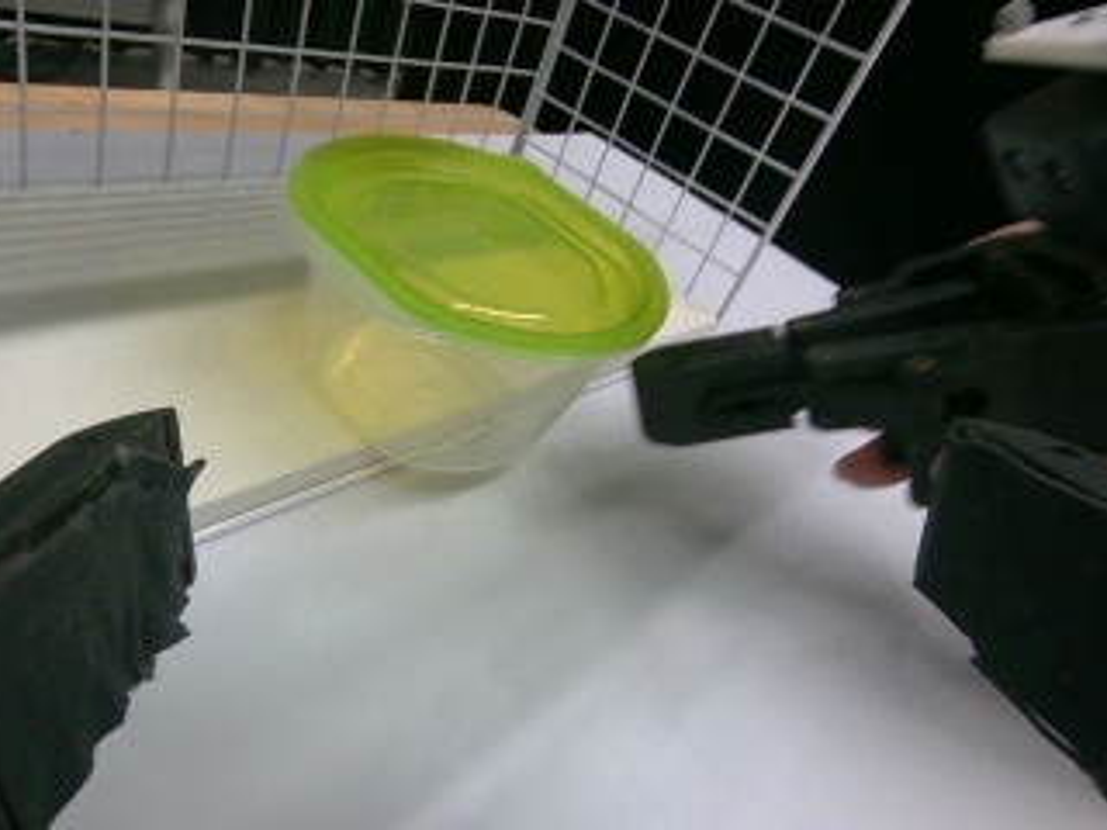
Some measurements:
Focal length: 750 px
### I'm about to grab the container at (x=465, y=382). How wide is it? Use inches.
3.8in

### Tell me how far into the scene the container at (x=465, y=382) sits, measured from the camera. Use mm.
191mm

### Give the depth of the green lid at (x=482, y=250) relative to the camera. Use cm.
22.0cm

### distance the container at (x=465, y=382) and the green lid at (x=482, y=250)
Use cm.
4.9cm

